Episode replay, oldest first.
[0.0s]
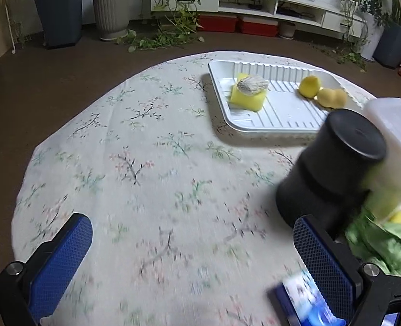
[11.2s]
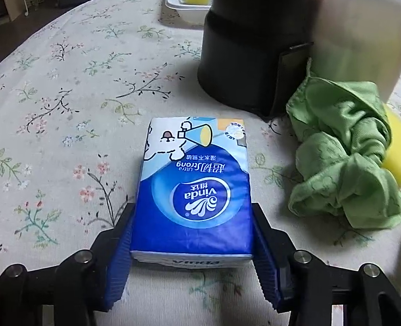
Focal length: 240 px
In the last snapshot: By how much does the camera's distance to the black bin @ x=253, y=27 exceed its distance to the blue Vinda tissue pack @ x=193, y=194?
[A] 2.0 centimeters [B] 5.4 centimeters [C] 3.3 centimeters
[C]
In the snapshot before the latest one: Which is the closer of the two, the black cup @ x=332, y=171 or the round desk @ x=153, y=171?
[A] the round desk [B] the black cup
[B]
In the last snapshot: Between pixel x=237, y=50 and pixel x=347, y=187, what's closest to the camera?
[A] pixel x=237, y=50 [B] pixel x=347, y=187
[B]
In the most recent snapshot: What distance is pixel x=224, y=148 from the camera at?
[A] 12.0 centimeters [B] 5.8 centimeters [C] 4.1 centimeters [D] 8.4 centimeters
[A]
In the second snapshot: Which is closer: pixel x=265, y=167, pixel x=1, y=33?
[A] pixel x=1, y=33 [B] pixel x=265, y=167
[B]
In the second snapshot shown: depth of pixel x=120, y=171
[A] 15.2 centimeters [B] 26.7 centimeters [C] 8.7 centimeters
[A]
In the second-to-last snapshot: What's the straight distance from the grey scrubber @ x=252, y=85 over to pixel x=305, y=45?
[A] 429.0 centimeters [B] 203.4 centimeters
[B]
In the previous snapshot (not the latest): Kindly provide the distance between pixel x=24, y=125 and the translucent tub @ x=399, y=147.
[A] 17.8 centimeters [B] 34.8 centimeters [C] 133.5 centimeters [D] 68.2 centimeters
[C]
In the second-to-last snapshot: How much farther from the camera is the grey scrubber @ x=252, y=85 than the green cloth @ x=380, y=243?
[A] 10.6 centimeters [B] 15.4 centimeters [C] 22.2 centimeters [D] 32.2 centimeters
[B]
